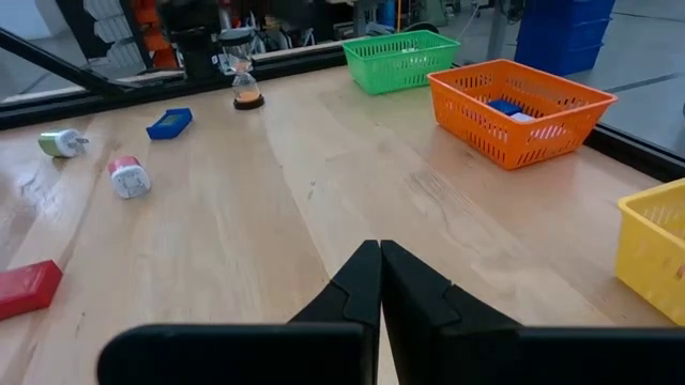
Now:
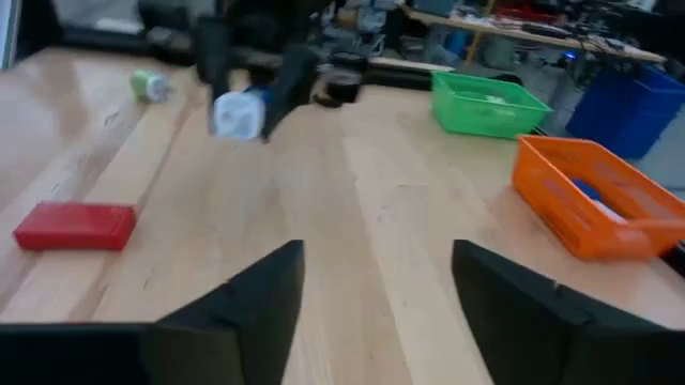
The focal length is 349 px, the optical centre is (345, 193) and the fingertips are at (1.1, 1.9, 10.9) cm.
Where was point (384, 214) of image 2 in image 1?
[315, 189]
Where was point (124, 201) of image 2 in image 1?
[49, 259]
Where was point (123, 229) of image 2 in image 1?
[45, 285]
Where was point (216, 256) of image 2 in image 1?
[148, 281]
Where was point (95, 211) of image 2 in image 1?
[16, 276]
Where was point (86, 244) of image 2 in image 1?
[10, 310]
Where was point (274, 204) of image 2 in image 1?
[202, 213]
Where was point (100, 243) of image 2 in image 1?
[23, 305]
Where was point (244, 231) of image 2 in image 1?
[175, 248]
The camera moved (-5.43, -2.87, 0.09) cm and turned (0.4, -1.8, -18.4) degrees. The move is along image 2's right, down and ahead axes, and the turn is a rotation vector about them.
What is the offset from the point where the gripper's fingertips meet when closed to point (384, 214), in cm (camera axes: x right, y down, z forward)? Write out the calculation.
Same point in image 1: (315, 189)
Lens distortion: small
Without the rotation = (315, 189) rotated by (-0.4, 1.8, 18.4) degrees = (328, 184)
Shift in x = 328 − 384 = -56 px
Pixels from centre = 328 − 345 = -17 px
Depth = (focal length × move right − pixels from centre × move ahead) ÷ shift = (349 × (-5.43) − (-17) × 0.09) ÷ (-56) = (-1895.07 − (-1.53)) ÷ (-56) = -1893.54 ÷ (-56) = 33.8 cm
Right of the camera = (x − centre x) × depth ÷ focal length = (384 − 345) × 33.8 ÷ 349 = 3.8 cm
Down from the camera = (y − centre y) × depth ÷ focal length = (214 − 193) × 33.8 ÷ 349 = 2.0 cm
From the fingertips = (right, down, depth) − fingertips = (3.8, 2.0, 33.8) − (1.1, 1.9, 10.9) = (2.7, 0.1, 22.9) cm
Between the fingers? no
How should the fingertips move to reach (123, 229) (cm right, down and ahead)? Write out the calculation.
Same point in image 1: (45, 285)
Lens distortion: small
Without the rotation = (45, 285) rotated by (-0.4, 1.8, 18.4) degrees = (50, 190)
Shift in x = 50 − 123 = -73 px
Pixels from centre = 50 − 345 = -295 px
Depth = (focal length × move right − pixels from centre × move ahead) ÷ shift = (349 × (-5.43) − (-295) × 0.09) ÷ (-73) = (-1895.07 − (-26.55)) ÷ (-73) = -1868.52 ÷ (-73) = 25.6 cm
Right of the camera ≈ -16.5 cm
Down from the camera ≈ 2.7 cm
From the fingertips = (right, down, depth) − fingertips = (-16.5, 2.7, 25.6) − (1.1, 1.9, 10.9) = (-17.6, 0.8, 14.7) cm
Between the fingers? no
